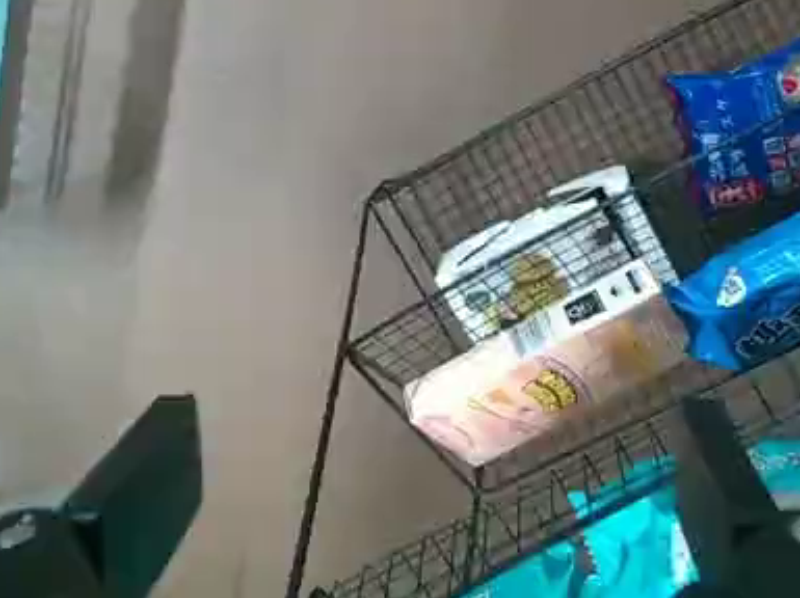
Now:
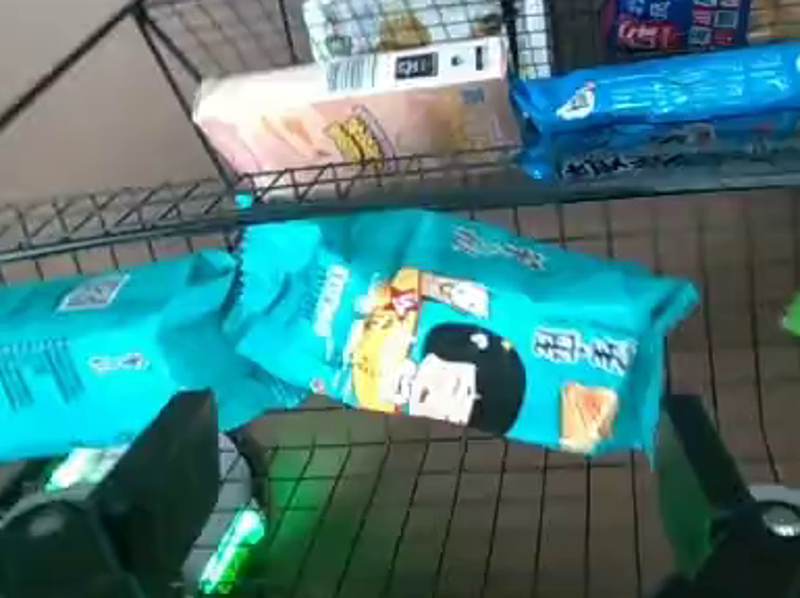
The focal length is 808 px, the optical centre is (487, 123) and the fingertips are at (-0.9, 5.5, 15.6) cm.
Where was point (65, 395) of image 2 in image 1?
out of view
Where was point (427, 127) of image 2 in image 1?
[608, 354]
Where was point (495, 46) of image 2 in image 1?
[642, 267]
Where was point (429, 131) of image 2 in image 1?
[610, 356]
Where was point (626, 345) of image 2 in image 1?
out of view
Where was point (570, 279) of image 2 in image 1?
out of view
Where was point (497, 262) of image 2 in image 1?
[790, 472]
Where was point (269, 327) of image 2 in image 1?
[621, 595]
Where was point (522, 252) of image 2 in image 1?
out of view
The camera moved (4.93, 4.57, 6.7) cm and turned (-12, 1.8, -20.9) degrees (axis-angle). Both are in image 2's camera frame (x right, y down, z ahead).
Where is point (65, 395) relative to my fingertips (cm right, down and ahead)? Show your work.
Same point in image 1: out of view, so can't triangulate
Depth by eye ≈ 22.3 cm
Right of the camera ≈ -11.8 cm
Down from the camera ≈ 7.6 cm
From the fingertips = (right, down, depth) - fingertips = (-11.8, 7.6, 22.3) - (-0.9, 5.5, 15.6) = (-10.9, 2.1, 6.7) cm
Would closing now pinch that exact spot? no
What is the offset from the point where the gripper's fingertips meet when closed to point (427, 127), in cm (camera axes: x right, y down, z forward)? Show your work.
Same point in image 1: (608, 354)
Lens distortion: small
Corrected for the turn = (608, 354) rotated by (12, -1.8, 20.9) degrees = (522, 204)
Disparity in x = 522 - 427 = 95 px
Pixels from centre = 522 - 487 = 35 px
Depth = (focal length · move right - pixels from centre · move ahead) / disparity = (808 · 4.93 - 35 · 6.7) / 95 = (3983.44 - 234.5) / 95 = 3748.94 / 95 = 39.5 cm
Right of the camera = (x - centre x) · depth / focal length = (427 - 487) · 39.5 / 808 = -2.9 cm
Down from the camera = (y - centre y) · depth / focal length = (127 - 123) · 39.5 / 808 = 0.2 cm
From the fingertips = (right, down, depth) - fingertips = (-2.9, 0.2, 39.5) - (-0.9, 5.5, 15.6) = (-2.0, -5.3, 23.9) cm
Would closing now pinch that exact spot? no
